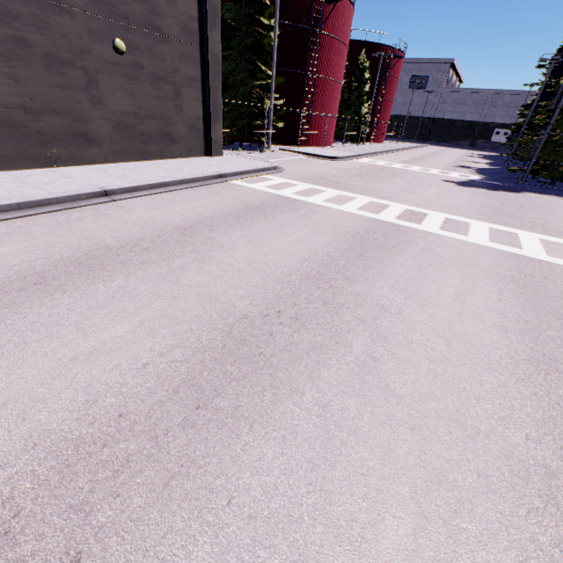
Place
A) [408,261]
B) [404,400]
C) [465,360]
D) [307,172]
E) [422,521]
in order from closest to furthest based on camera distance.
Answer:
[422,521], [404,400], [465,360], [408,261], [307,172]

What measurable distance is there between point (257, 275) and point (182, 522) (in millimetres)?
3856

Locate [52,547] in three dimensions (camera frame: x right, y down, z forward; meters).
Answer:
(-1.59, 1.84, 1.95)

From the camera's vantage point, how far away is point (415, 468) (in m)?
2.62

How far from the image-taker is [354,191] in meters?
12.9

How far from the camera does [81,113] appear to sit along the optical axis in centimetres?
1071

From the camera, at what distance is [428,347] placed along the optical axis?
13.4ft

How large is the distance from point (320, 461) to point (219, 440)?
3.17 feet

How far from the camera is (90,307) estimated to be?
13.8 ft

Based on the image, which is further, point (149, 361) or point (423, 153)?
point (423, 153)

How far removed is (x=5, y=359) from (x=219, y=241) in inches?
168

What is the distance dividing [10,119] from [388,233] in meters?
12.6

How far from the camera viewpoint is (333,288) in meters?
5.30

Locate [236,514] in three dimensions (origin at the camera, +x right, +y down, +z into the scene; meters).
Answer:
(-0.35, 1.82, 2.20)

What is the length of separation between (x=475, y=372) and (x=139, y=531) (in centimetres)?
403

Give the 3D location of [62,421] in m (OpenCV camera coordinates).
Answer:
(-2.11, 1.35, 2.70)

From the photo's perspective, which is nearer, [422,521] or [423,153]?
[422,521]

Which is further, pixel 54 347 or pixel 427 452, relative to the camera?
pixel 54 347

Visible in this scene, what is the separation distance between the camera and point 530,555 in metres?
2.14

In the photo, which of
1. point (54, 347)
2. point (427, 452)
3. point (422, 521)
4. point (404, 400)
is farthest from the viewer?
point (54, 347)

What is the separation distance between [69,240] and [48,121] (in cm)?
724

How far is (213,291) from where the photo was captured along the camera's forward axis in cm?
484

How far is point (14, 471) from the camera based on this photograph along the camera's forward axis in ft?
7.59
